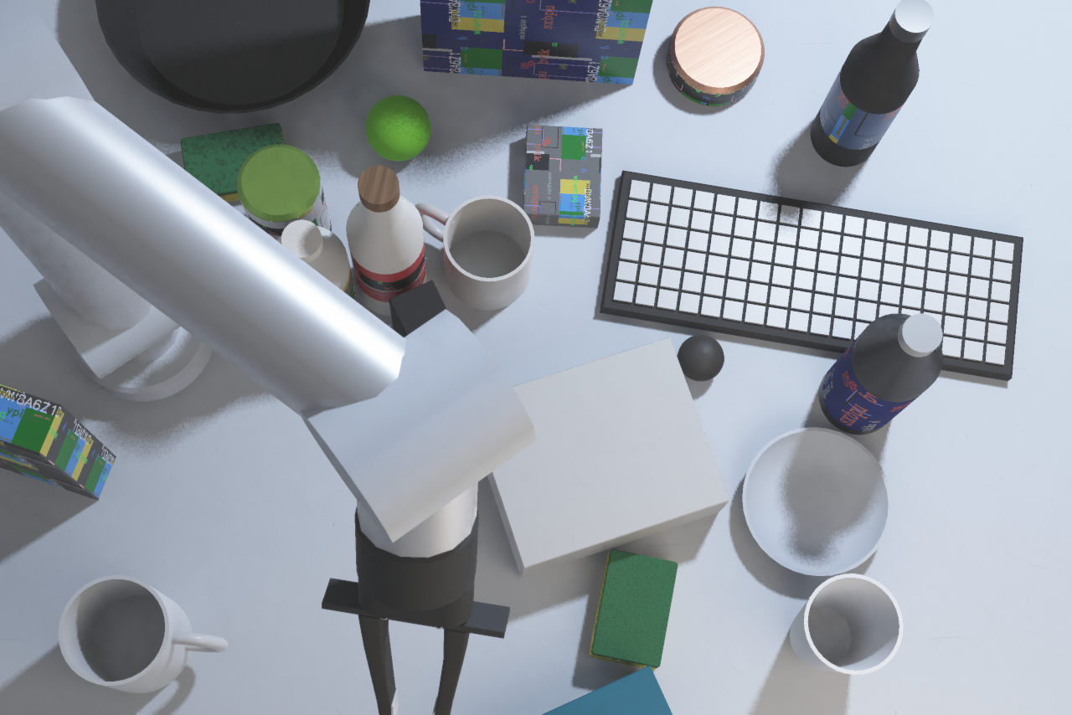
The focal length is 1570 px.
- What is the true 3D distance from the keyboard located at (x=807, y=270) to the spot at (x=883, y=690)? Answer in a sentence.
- The distance separating the keyboard located at (x=807, y=270) and the spot at (x=883, y=690) is roughly 0.36 metres.
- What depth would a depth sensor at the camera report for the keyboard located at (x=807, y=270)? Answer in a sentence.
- In this image, the depth of the keyboard located at (x=807, y=270) is roughly 1.36 metres.
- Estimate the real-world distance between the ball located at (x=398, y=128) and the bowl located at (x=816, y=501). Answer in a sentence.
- The direct distance between the ball located at (x=398, y=128) and the bowl located at (x=816, y=501) works out to 0.47 metres.
